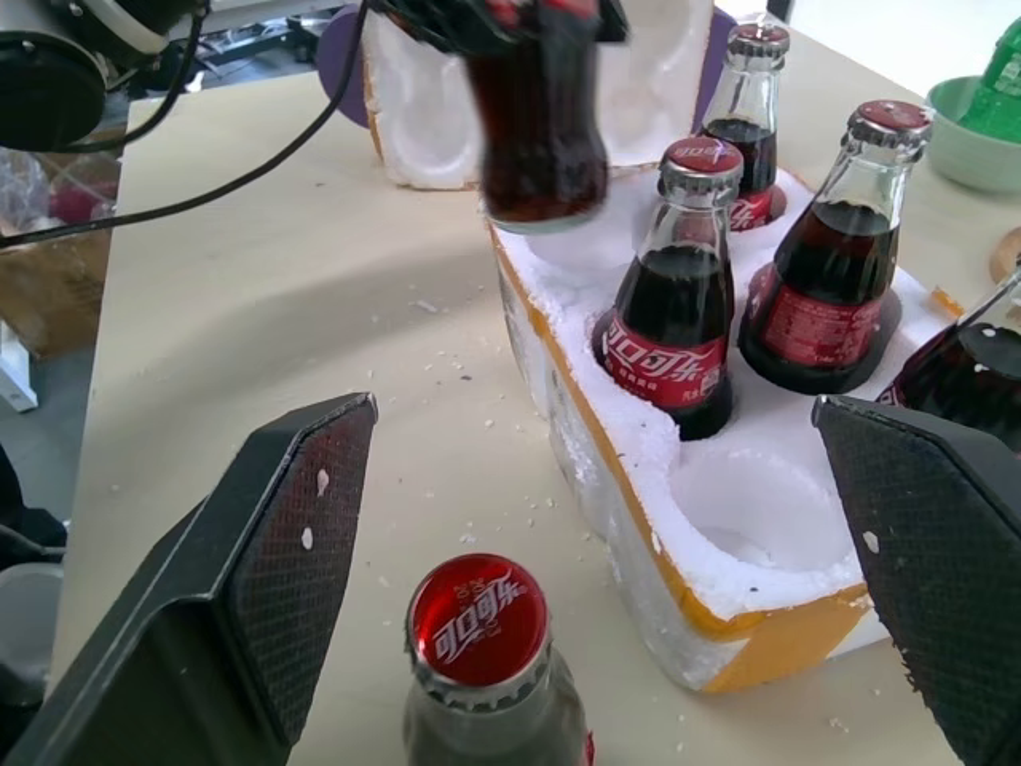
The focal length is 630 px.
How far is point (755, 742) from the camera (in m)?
0.253
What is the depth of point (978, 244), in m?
0.491
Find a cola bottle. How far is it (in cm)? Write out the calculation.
Location: (809, 335)
Edges: (800, 392), (867, 103)
Span in the image = sqrt((867 - 800)**2 + (392 - 103)**2) = 297 px
Real span ~ 12.2 cm
Depth = focal length * real span / span in the image = 630 * 12.2 / 297 = 25.9 cm
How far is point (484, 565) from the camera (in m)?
0.130
